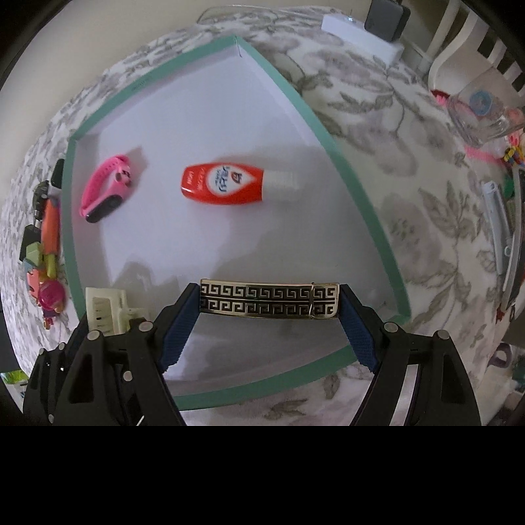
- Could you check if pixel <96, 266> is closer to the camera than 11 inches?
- yep
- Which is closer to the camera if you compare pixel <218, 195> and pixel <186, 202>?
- Pretty sure it's pixel <218, 195>.
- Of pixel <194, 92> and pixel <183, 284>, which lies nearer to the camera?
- Pretty sure it's pixel <183, 284>.
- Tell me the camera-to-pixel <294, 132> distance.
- Depth: 5 inches.
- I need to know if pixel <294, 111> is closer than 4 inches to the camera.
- nope
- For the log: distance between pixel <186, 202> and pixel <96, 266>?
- They're about 4 inches apart.
